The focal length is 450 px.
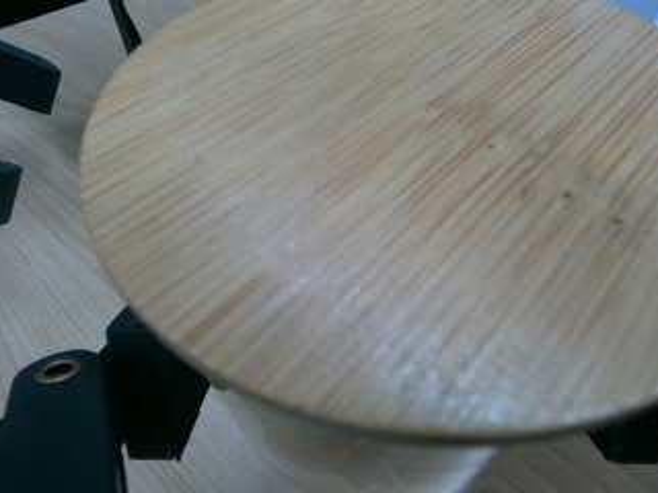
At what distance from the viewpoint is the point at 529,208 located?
0.063m

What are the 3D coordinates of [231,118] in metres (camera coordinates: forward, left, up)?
(0.072, 0.016, 0.021)

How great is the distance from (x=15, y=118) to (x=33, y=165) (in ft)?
0.181

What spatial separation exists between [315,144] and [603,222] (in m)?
0.043

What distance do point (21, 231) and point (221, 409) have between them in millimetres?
141

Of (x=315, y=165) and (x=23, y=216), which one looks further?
(x=23, y=216)

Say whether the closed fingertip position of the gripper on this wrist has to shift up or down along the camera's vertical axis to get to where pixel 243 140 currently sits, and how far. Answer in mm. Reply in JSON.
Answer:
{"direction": "up", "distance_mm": 23}

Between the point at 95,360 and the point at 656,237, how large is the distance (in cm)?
9.0

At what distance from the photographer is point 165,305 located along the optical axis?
5.6 centimetres

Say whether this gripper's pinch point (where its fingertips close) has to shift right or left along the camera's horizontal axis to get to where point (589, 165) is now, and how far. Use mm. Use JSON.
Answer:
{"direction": "right", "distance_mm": 29}

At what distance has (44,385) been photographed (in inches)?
2.83

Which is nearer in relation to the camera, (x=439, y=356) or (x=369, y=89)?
(x=439, y=356)

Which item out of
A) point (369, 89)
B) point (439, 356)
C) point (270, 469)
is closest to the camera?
point (439, 356)

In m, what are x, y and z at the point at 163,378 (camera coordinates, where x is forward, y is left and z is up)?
(0.081, 0.030, -0.024)

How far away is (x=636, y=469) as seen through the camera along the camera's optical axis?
0.156 meters

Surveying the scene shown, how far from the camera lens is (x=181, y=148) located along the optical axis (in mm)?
69

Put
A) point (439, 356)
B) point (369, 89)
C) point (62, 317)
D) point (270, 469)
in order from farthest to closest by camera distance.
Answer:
point (62, 317) > point (270, 469) > point (369, 89) > point (439, 356)

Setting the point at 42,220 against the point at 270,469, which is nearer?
the point at 270,469

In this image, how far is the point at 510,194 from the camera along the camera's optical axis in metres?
0.064

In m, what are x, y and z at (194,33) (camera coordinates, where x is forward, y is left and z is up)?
(0.084, 0.025, 0.040)

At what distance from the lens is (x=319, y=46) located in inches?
3.21

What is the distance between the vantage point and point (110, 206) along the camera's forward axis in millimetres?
63

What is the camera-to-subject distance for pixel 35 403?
2.68 inches

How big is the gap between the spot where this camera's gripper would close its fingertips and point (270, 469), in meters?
0.087

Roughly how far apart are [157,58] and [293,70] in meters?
0.025

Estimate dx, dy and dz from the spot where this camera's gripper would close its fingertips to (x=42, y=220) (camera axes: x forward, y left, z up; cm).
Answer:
(11.2, 15.4, 2.0)
